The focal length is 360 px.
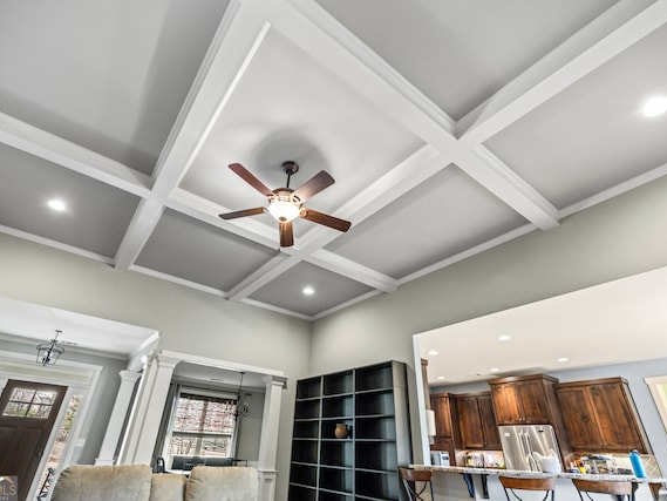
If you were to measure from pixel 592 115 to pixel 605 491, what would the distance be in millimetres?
2526

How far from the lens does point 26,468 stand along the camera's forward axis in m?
5.60

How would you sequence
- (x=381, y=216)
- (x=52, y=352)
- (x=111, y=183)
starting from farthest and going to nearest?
(x=52, y=352)
(x=381, y=216)
(x=111, y=183)

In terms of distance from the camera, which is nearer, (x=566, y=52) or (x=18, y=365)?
(x=566, y=52)

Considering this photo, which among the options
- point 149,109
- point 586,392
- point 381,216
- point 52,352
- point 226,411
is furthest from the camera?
point 226,411

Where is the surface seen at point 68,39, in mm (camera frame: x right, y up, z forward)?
(-1565, 1245, 2062)

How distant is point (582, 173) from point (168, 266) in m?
4.45

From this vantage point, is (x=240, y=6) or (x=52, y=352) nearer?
(x=240, y=6)

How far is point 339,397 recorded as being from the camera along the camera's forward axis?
473 cm

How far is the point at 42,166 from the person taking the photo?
9.63 ft

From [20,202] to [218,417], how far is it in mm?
6324

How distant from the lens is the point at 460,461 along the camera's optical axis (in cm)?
757

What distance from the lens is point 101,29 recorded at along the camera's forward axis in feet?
6.62

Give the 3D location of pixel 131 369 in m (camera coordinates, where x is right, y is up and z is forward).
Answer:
(-3.56, -2.09, 6.21)

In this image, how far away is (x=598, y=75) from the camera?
222cm

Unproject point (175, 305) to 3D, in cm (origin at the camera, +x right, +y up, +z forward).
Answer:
(-212, -74, 474)

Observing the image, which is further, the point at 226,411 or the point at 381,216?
the point at 226,411

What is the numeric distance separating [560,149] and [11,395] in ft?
26.9

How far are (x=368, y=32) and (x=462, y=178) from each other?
1438mm

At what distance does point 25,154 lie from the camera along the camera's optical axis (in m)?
2.82

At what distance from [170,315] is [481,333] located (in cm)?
416

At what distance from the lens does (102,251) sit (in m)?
4.22

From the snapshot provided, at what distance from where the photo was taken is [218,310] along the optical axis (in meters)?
5.11
